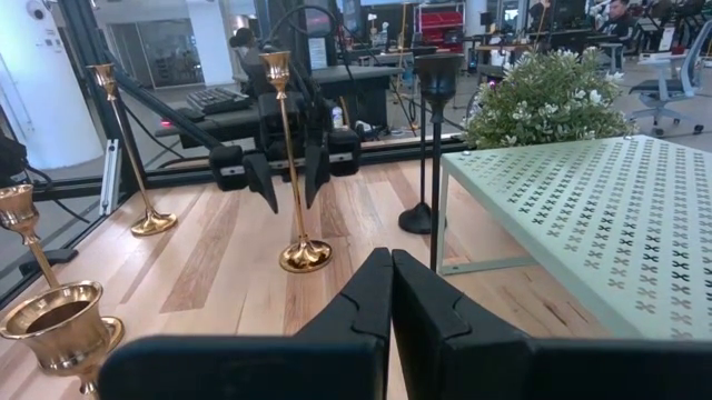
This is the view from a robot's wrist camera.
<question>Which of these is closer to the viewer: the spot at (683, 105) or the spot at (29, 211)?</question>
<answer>the spot at (29, 211)</answer>
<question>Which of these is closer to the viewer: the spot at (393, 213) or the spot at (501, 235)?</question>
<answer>the spot at (501, 235)</answer>
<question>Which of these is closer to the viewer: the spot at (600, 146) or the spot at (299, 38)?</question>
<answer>the spot at (600, 146)</answer>
